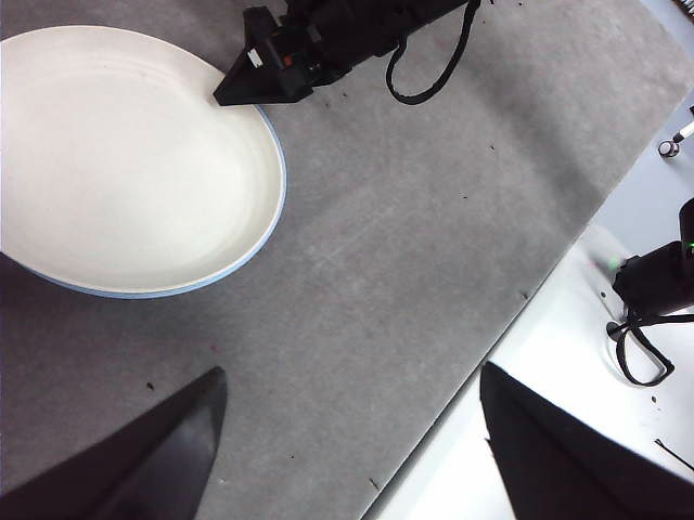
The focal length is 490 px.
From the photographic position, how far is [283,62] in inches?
13.06

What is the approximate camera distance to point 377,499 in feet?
1.079

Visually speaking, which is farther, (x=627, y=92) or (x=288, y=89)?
(x=627, y=92)

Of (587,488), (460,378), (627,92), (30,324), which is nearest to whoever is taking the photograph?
(587,488)

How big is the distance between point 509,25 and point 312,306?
0.465 metres

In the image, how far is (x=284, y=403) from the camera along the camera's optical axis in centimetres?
32.9

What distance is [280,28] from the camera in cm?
32.9

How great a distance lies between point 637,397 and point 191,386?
0.466 m

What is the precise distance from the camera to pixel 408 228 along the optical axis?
42.8 cm

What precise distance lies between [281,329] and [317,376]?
41 millimetres

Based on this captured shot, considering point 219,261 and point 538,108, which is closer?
point 219,261

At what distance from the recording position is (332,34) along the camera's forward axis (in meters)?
0.325

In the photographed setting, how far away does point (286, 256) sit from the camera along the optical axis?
373mm

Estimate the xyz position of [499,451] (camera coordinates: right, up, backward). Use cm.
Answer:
(3.2, -4.2, -10.8)

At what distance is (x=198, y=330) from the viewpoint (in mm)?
326

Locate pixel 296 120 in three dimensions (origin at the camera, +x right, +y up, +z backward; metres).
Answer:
(-0.050, 0.120, -0.423)

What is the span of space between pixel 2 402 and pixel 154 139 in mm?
189

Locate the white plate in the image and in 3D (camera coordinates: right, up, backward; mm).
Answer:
(119, 163), at (-159, 66, -334)
